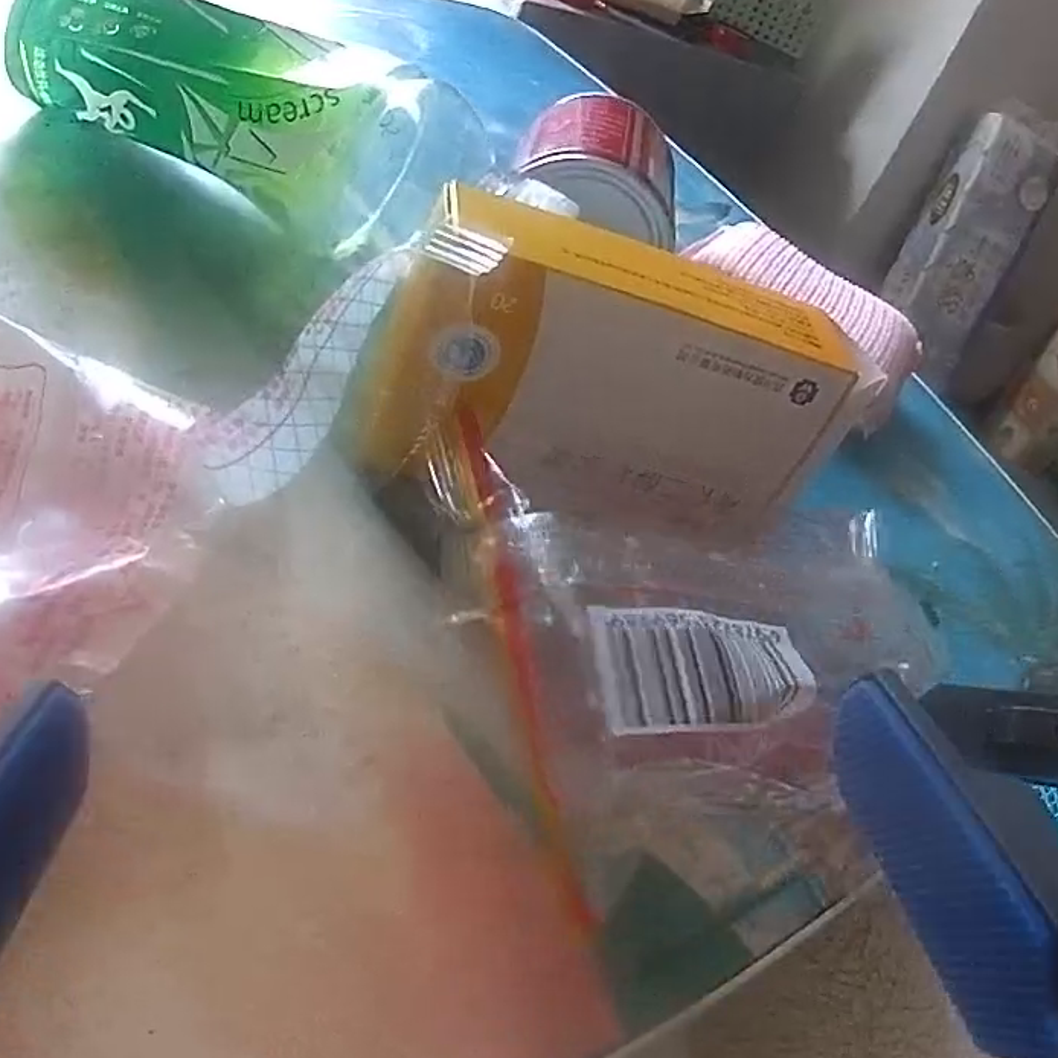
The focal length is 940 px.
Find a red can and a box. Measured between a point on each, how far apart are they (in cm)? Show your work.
Red can: at (598, 150), depth ≈ 29.9 cm
Box: at (624, 377), depth ≈ 22.5 cm
Offset across the image ≈ 8.0 cm
Depth offset = 29.9 − 22.5 = 7.4 cm
Total distance = √(offset across the image² + depth offset²) = √(8.0² + 7.4²) = 10.9 cm
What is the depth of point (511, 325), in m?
0.214
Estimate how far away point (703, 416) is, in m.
0.234
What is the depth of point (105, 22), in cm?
27.8
